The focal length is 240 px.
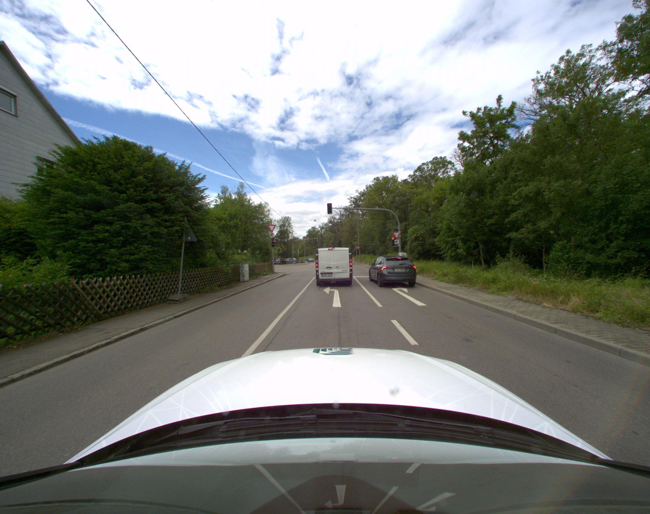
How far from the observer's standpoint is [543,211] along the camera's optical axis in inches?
464

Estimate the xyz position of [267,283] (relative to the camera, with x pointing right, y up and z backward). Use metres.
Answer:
(-3.80, -1.70, -14.89)

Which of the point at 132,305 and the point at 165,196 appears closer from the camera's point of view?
the point at 132,305

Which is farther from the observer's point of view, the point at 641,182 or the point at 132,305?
the point at 641,182

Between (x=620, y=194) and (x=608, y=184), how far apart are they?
85 cm

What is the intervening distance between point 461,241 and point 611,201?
9.44 metres

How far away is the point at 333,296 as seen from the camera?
9.07 metres

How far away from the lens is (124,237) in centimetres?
727

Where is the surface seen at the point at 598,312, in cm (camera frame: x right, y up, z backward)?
(562, -117, -507)

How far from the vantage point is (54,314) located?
5.34 m

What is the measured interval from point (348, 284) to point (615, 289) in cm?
911

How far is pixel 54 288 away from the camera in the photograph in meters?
5.13

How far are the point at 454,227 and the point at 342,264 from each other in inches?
418

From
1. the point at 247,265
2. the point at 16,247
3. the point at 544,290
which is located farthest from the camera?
the point at 247,265

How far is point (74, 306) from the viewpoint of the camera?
5535mm

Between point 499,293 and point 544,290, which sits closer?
point 544,290

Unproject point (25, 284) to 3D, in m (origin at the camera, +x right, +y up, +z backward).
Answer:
(-6.90, -0.65, -5.53)

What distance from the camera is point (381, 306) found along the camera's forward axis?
7.07 meters

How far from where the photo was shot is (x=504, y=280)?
8.40m

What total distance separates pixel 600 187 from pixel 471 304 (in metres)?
7.50

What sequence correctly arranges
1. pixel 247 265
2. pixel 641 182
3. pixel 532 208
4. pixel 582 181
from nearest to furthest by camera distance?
pixel 641 182 → pixel 582 181 → pixel 532 208 → pixel 247 265

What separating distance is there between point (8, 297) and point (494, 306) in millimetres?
10225

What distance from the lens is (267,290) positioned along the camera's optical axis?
1169cm
